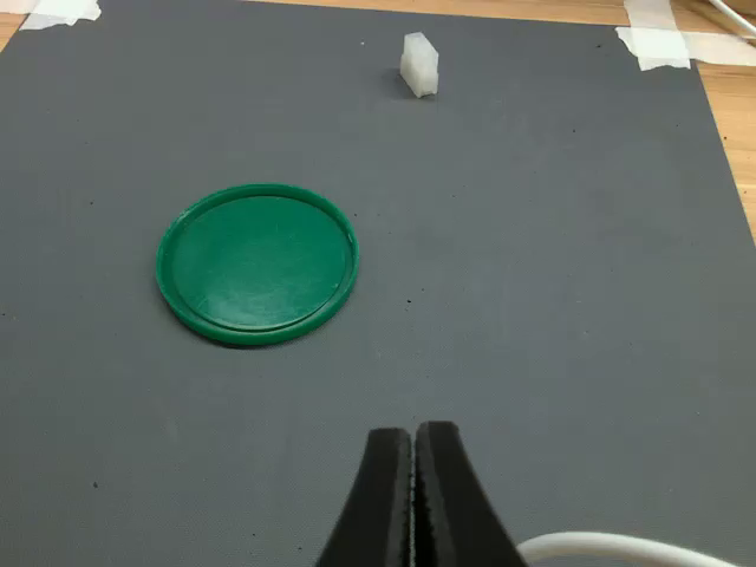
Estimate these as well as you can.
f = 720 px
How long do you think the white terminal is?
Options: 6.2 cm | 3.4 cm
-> 3.4 cm
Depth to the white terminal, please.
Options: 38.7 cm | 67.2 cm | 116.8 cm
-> 38.7 cm
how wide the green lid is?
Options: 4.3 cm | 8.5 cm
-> 8.5 cm
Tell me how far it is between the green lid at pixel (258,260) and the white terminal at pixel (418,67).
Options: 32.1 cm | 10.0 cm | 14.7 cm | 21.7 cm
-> 14.7 cm
